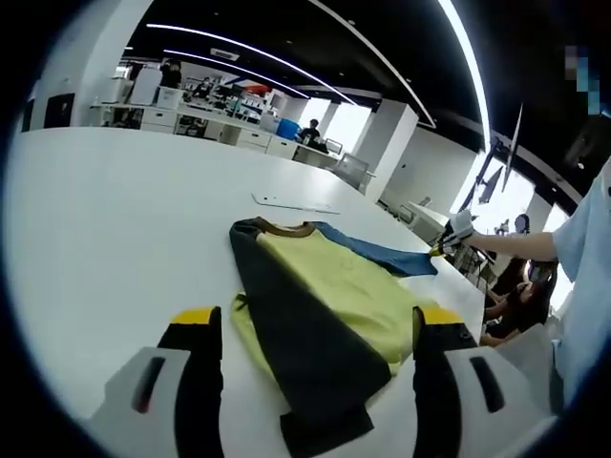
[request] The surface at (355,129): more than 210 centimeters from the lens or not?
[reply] Yes.
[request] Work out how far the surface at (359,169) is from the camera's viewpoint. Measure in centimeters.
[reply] 298.2 centimeters.
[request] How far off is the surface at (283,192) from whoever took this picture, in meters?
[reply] 0.604 meters.
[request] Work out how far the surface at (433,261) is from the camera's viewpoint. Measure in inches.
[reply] 25.8 inches.
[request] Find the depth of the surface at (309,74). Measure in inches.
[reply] 161.4 inches.
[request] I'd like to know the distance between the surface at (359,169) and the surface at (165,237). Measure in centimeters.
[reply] 302.0 centimeters.
